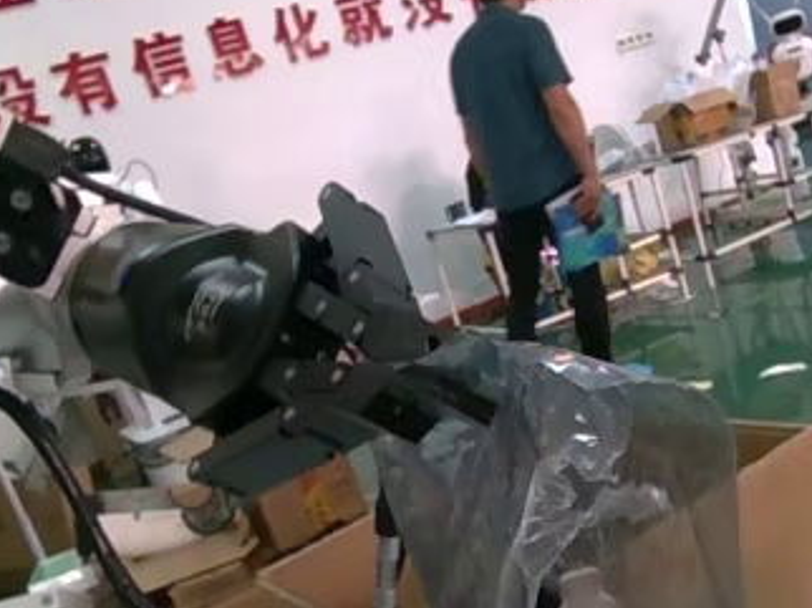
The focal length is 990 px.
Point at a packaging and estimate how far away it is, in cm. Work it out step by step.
Location: (321, 500)
Edges: (258, 533), (357, 482)
Size in pixels = sqrt((357 - 258)^2 + (533 - 482)^2) = 111 px
Physical size ≈ 24.2 cm
Distance = focal length * physical size / size in pixels = 990 * 24.2 / 111 = 215.8 cm
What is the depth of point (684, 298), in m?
4.853
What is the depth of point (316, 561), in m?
0.692
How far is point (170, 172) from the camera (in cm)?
485.2
